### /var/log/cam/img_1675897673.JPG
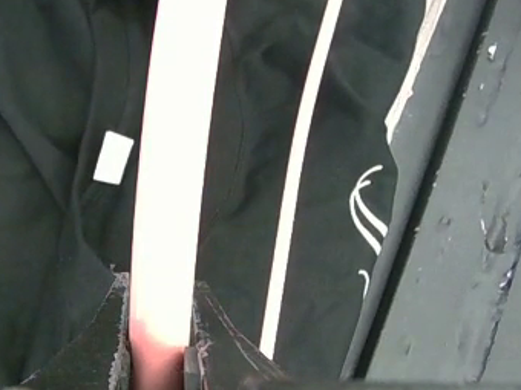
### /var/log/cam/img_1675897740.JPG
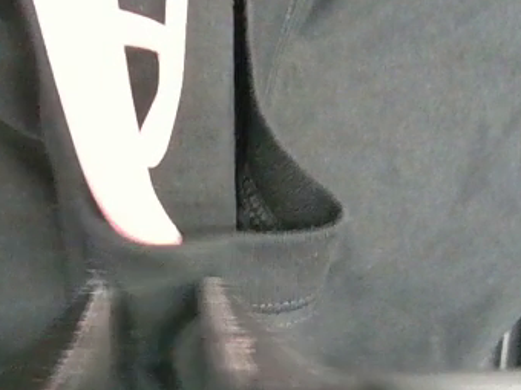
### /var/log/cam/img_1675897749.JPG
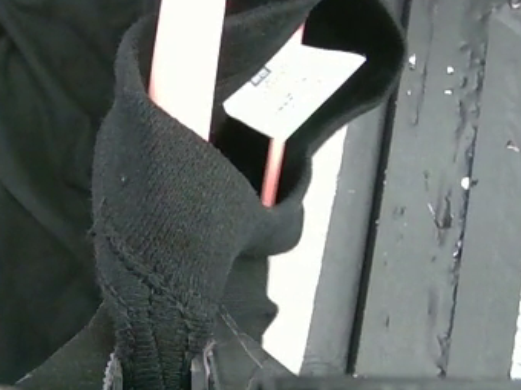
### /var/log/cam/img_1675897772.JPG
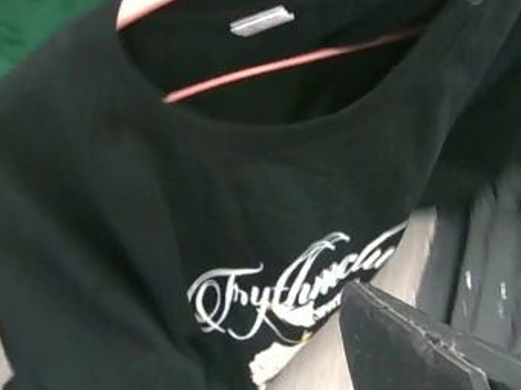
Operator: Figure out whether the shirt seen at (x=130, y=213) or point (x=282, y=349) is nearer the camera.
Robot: The shirt seen at (x=130, y=213)
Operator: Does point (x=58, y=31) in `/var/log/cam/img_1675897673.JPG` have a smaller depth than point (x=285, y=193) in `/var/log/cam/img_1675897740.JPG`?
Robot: No
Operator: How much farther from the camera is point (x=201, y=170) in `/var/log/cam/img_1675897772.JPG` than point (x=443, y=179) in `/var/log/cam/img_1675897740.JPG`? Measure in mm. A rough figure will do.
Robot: 139 mm
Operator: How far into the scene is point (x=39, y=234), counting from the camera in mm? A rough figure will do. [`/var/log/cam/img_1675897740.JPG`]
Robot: 153 mm
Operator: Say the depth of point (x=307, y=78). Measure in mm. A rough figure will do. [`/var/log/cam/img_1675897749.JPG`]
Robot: 133 mm
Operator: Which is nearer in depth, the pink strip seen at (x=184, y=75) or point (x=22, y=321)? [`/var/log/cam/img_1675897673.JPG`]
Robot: The pink strip seen at (x=184, y=75)
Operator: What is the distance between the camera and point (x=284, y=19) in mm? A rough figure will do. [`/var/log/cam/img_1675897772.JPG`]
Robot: 293 mm
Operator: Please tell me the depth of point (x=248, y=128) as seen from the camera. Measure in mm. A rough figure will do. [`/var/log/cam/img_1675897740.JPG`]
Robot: 162 mm
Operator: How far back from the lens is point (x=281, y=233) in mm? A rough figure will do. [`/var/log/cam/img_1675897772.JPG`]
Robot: 386 mm
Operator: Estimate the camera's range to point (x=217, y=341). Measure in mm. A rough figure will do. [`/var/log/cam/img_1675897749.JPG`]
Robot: 102 mm
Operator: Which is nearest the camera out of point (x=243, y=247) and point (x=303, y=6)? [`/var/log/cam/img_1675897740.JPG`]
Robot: Point (x=243, y=247)
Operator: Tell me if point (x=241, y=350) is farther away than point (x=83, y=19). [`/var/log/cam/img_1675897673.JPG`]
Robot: No
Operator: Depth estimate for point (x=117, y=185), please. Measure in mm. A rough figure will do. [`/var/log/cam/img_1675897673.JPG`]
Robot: 310 mm
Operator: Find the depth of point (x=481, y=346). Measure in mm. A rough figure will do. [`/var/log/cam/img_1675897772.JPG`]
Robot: 104 mm
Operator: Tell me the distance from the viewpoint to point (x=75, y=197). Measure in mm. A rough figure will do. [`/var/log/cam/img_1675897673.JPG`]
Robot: 284 mm
